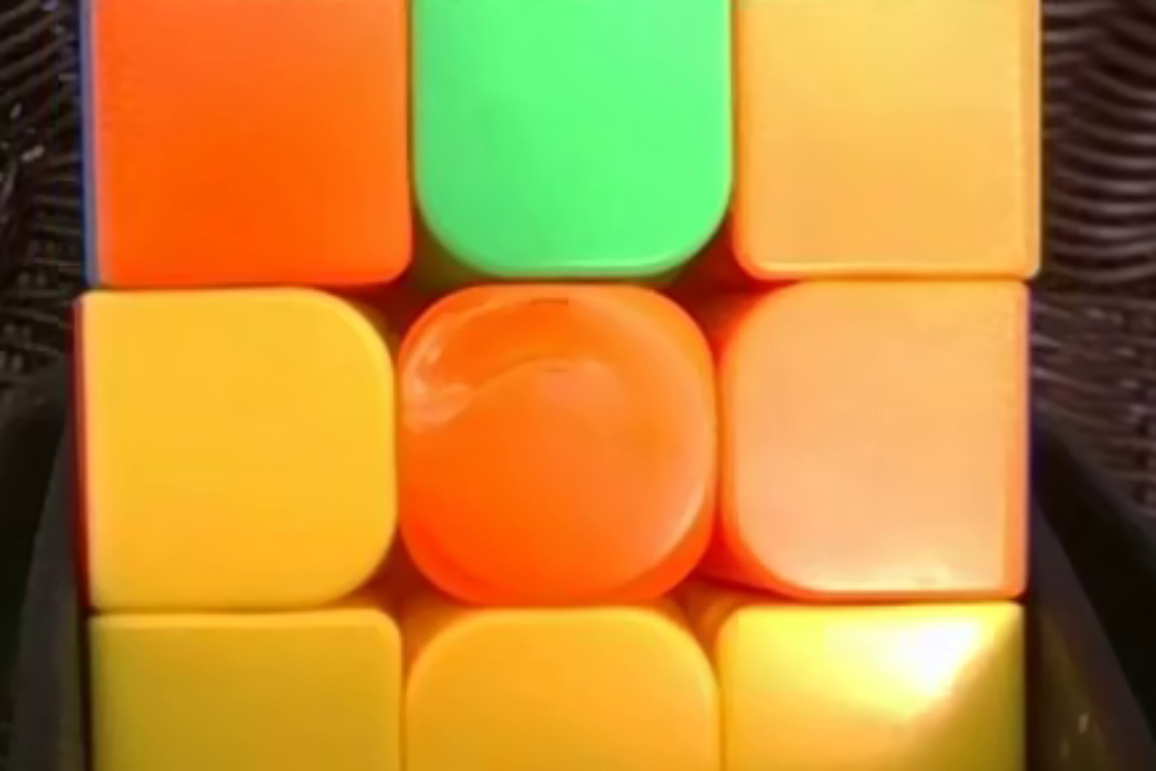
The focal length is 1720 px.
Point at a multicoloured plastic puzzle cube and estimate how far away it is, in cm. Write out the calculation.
Position in the image: (559, 447)
Opposite edges: (81, 443), (1024, 443)
Size in pixels = 1024 - 81 = 943 px
Physical size ~ 6.1 cm
Distance from the camera = focal length * physical size / size in pixels = 1720 * 6.1 / 943 = 11.1 cm
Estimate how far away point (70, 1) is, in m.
0.29
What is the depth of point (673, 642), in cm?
11.0
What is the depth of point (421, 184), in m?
0.11
